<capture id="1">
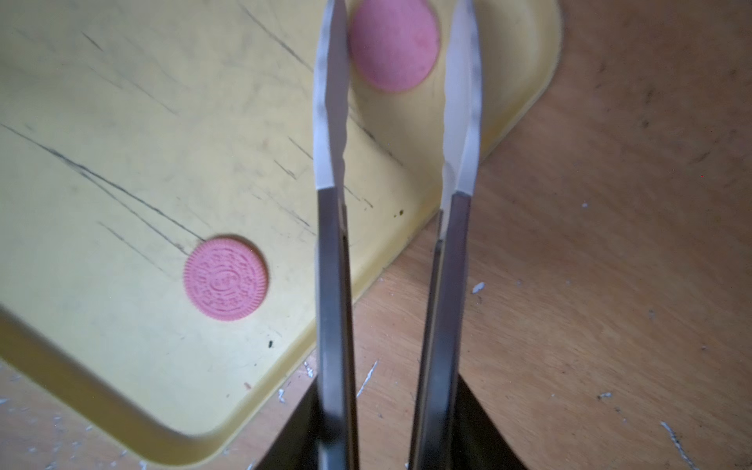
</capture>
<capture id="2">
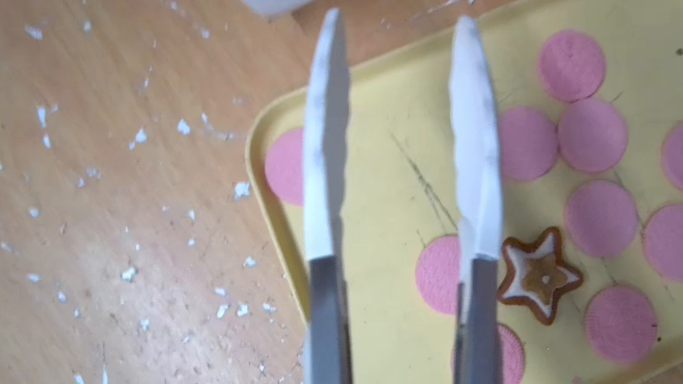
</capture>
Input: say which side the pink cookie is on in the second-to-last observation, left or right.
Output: left
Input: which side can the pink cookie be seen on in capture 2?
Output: right
